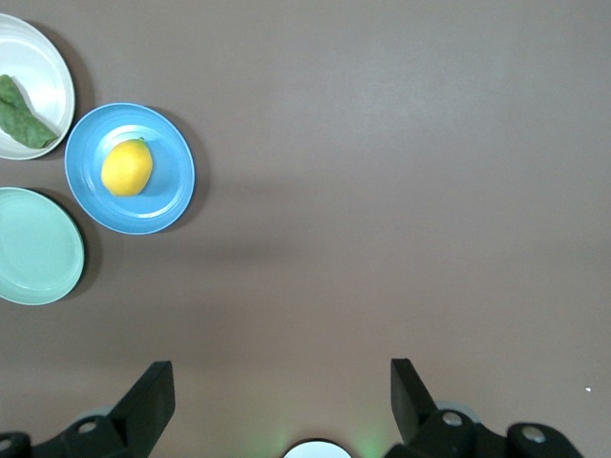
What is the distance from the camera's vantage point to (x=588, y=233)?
58.8cm

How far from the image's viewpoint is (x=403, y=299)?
62.8 centimetres

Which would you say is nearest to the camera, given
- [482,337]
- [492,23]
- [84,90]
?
[492,23]

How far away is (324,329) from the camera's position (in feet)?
2.125

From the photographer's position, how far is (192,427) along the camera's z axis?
711 mm

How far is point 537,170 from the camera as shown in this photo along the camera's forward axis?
0.567m

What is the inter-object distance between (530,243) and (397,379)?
56.6cm

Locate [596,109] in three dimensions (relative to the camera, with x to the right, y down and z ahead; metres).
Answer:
(0.427, -0.180, 0.542)

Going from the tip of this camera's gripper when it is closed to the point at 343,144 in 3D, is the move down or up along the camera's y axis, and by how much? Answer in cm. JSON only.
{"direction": "up", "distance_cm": 19.2}

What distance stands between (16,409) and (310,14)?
2.928ft

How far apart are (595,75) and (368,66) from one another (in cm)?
32.8

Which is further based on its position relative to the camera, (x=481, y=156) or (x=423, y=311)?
(x=423, y=311)

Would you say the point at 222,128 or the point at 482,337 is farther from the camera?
the point at 482,337

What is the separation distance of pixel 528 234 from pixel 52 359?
0.870 meters

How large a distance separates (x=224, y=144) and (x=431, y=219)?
34.8 cm

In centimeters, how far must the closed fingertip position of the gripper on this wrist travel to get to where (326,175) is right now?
44.4

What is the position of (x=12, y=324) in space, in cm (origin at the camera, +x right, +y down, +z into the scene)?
(-53.9, 17.3, 66.9)

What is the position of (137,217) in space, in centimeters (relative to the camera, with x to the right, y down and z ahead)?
(-27.6, -2.2, 59.8)

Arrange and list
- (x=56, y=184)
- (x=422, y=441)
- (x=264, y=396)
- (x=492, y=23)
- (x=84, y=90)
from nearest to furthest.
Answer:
(x=422, y=441)
(x=492, y=23)
(x=84, y=90)
(x=56, y=184)
(x=264, y=396)

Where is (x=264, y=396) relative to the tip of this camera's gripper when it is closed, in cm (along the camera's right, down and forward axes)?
(-6.9, 25.0, 52.3)

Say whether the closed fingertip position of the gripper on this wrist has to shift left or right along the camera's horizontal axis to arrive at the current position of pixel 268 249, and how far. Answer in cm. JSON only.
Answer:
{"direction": "left", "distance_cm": 5.4}

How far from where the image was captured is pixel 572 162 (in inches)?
22.15

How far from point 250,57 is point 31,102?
0.345 meters

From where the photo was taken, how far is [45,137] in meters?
0.565

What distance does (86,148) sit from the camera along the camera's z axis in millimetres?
570

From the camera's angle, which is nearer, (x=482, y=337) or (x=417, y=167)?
(x=417, y=167)

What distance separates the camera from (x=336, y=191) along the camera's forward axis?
0.587m
